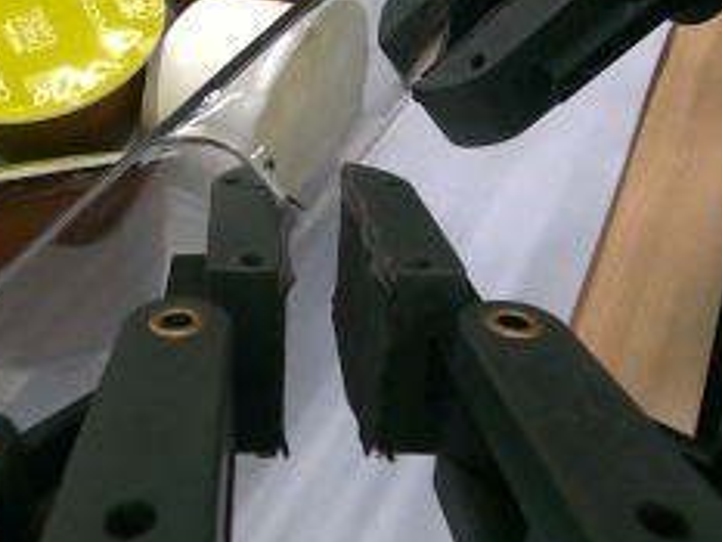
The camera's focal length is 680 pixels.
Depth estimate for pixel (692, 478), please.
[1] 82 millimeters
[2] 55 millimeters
[2] 55 millimeters
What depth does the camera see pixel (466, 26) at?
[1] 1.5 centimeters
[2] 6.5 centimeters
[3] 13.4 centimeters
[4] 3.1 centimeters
[3] 13.4 centimeters
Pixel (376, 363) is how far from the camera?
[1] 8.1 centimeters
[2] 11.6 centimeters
[1] 8.1 centimeters
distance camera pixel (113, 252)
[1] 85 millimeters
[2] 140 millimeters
[1] 85 millimeters
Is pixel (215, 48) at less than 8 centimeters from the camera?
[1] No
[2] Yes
[1] No
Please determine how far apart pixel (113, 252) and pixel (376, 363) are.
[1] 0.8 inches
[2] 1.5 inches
[2] 1.5 inches
